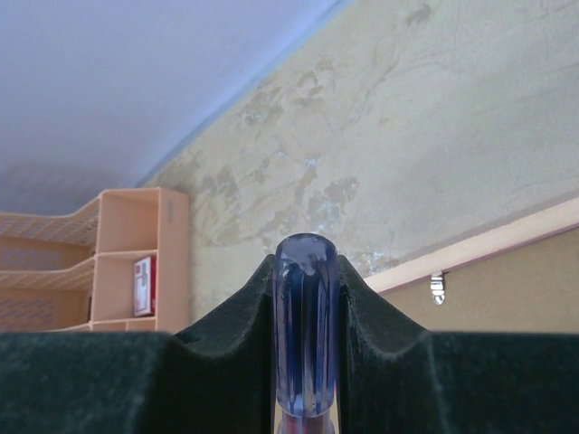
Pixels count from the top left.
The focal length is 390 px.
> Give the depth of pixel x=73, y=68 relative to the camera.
45.9 centimeters.
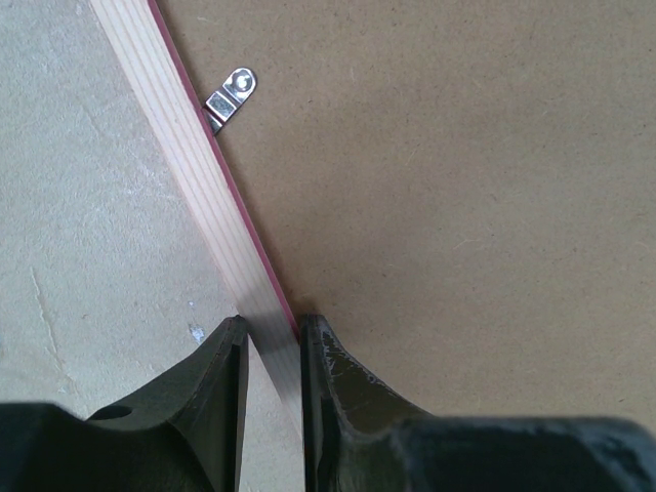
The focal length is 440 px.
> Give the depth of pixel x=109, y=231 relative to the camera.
14.9 centimeters.
